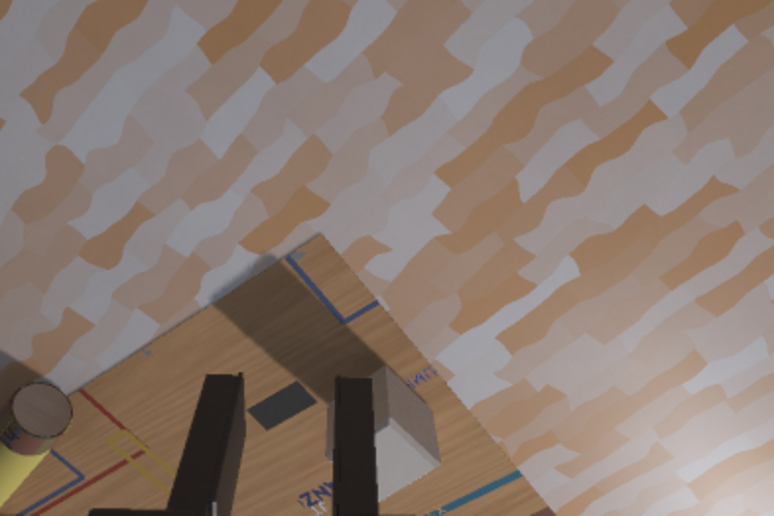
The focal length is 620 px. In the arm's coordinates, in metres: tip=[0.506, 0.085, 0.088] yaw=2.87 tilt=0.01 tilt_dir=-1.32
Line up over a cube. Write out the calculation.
Cube: at (396, 434)
Where the gripper would land: (305, 278)
Offset right in the image ≈ 0.029 m
Offset up in the image ≈ -0.038 m
Image right, in the arm's axes = (cos(yaw), sin(yaw)) = (cos(2.87), sin(2.87)) = (-0.963, 0.268)
Image up, in the arm's axes = (-sin(yaw), cos(yaw)) = (-0.268, -0.963)
Move = offset right × image right + offset up × image up = 0.029 × (-0.963, 0.268) + (-0.038) × (-0.268, -0.963) = (-0.018, 0.044) m
New position = tip + move = (0.506, 0.085) + (-0.018, 0.044) = (0.488, 0.129) m
Length of the move = √((-0.018)² + 0.044²) = 0.048 m
Lined up to begin with (within 0.02 m)? 0.048 ≥ 0.02, so no
